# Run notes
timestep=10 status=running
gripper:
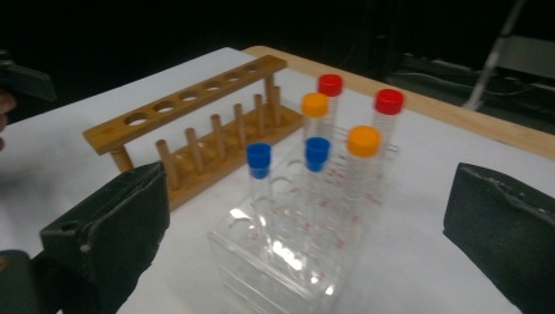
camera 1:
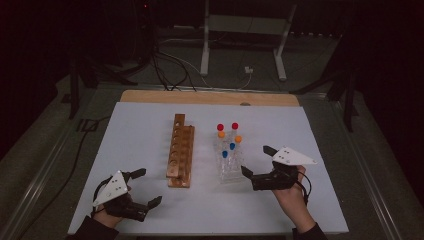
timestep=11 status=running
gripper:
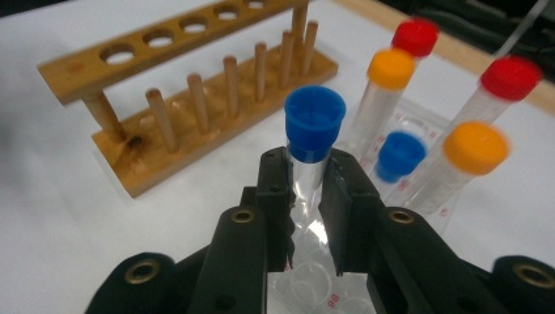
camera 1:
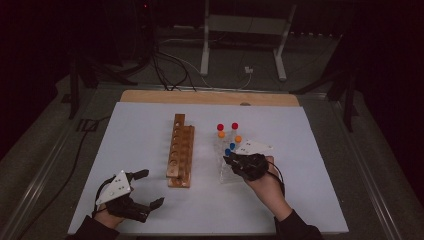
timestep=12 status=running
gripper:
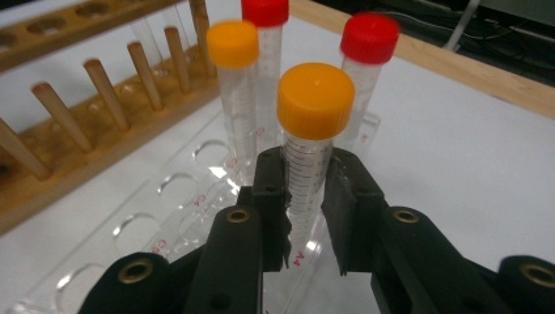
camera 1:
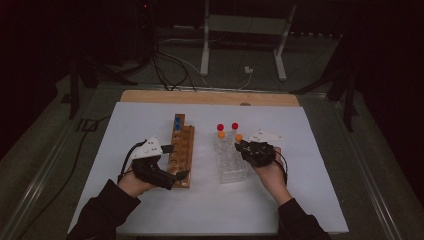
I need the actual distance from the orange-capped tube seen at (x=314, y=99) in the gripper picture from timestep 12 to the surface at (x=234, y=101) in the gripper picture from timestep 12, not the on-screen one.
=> 7.5 centimetres
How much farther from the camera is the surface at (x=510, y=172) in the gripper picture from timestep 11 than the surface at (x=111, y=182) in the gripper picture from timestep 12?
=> 4.5 centimetres
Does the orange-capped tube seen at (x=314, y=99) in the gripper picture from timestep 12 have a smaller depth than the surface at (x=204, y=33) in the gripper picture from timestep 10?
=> yes
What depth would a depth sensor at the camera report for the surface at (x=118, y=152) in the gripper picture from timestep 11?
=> 22.6 centimetres
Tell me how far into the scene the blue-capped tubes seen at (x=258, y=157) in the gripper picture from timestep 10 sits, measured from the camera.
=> 17.6 centimetres
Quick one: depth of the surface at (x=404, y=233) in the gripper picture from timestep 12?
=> 6.3 centimetres
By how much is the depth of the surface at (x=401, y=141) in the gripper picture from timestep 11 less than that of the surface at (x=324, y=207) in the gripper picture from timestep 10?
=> 8.8 centimetres
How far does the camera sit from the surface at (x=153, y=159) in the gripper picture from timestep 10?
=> 35.6 centimetres
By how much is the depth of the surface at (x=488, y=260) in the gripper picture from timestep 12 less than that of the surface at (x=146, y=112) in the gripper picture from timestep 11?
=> 7.4 centimetres
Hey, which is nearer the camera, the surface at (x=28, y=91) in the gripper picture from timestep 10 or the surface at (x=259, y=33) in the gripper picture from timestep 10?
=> the surface at (x=28, y=91) in the gripper picture from timestep 10
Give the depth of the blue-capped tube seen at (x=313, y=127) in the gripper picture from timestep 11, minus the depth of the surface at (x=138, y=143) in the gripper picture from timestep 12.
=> -15.8 centimetres
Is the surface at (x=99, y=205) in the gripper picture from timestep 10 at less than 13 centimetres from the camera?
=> yes
